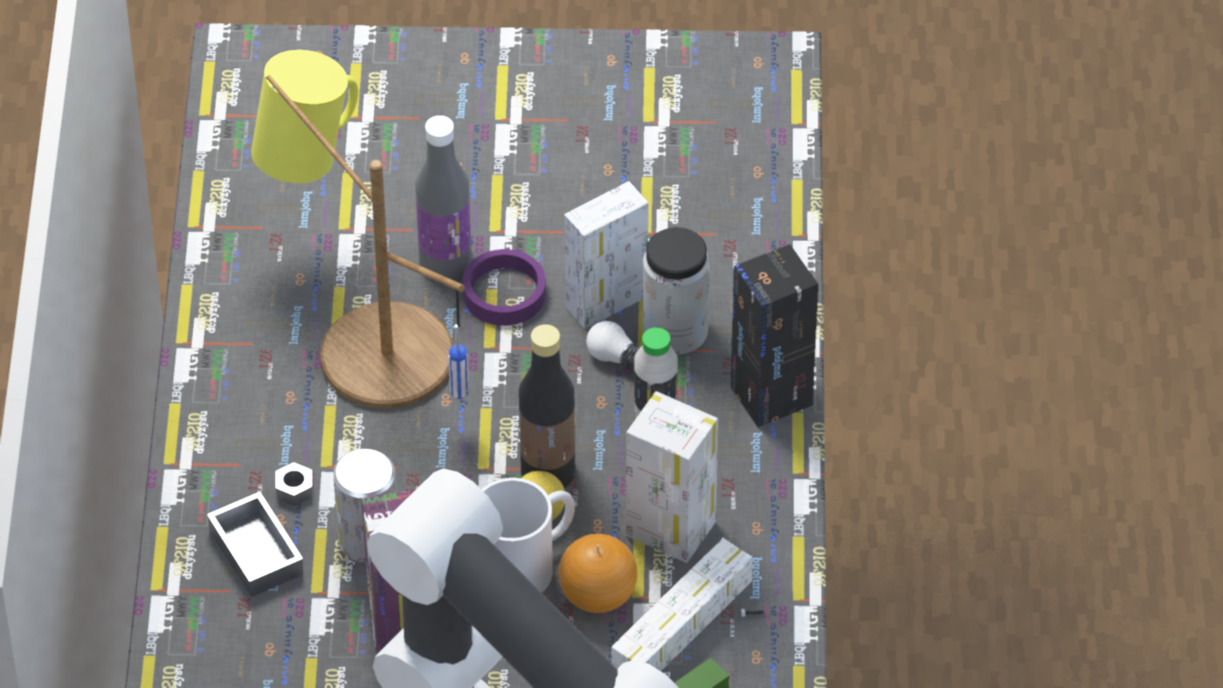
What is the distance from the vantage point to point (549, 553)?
5.160 meters

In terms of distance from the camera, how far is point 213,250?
5.502m

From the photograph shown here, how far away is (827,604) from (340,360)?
1.169 meters

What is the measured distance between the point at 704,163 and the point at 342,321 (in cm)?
47.8

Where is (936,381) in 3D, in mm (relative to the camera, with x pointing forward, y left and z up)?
(6579, -440, -52)

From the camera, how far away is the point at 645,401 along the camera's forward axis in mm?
5312

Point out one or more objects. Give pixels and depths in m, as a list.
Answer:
- mug (286,130): 5.273 m

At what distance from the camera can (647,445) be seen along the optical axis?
509.8 cm

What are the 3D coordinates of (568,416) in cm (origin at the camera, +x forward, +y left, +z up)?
(519.5, 4.6, -7.8)

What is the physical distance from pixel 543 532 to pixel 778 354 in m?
0.343

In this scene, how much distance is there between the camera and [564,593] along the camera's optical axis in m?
5.150

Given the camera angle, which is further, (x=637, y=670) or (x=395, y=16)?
(x=395, y=16)

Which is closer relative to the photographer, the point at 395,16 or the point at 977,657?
the point at 977,657

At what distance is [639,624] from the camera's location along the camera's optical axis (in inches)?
201.16

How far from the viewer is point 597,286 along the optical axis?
538.3 cm

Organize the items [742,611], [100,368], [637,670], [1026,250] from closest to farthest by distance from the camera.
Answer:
[637,670]
[742,611]
[100,368]
[1026,250]

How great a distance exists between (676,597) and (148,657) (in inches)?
22.19

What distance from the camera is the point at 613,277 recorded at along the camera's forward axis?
5.389 meters
